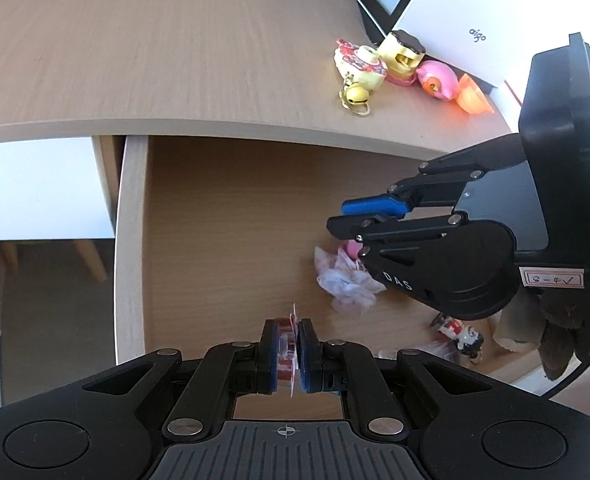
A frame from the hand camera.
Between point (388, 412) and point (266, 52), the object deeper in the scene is point (266, 52).
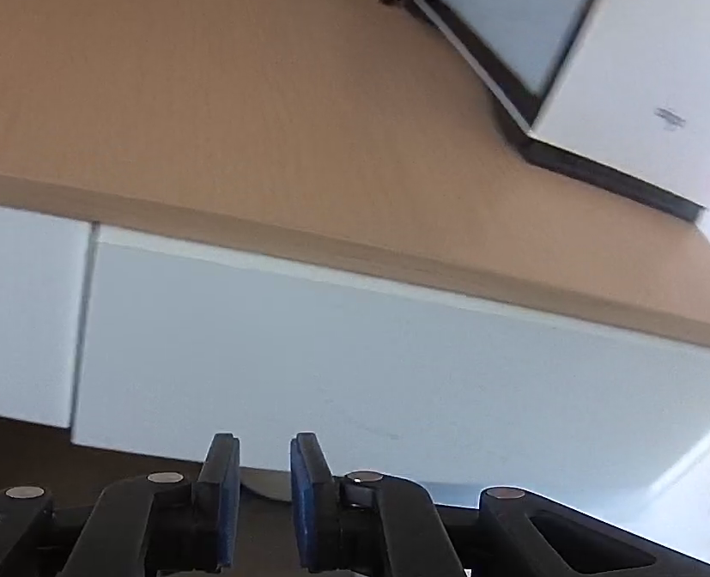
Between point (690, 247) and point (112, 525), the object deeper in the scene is point (690, 247).
